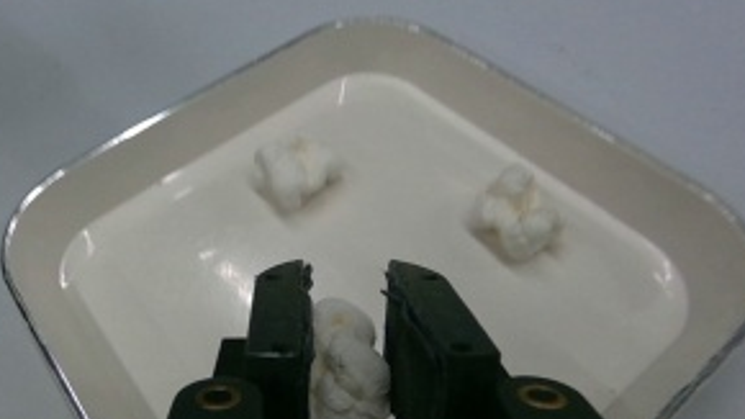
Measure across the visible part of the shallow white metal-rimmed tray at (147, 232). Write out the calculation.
True size ≈ 18.4 cm
Opposite edges: (3, 254), (740, 221)
Apparent size = √((740 - 3)² + (254 - 221)²) = 738 px
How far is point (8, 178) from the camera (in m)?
0.192
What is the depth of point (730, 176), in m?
0.162
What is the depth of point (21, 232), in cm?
15.5
